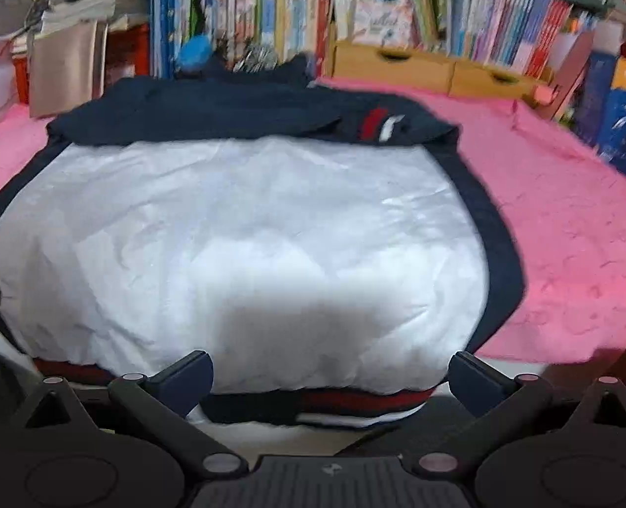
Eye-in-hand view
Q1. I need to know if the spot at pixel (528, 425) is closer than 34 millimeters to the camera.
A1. No.

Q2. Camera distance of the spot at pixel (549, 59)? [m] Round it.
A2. 0.61 meters.

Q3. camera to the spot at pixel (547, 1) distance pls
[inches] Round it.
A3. 21 inches.

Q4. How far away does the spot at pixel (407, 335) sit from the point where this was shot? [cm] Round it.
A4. 21 centimeters.

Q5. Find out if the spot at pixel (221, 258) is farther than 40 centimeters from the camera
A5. No.

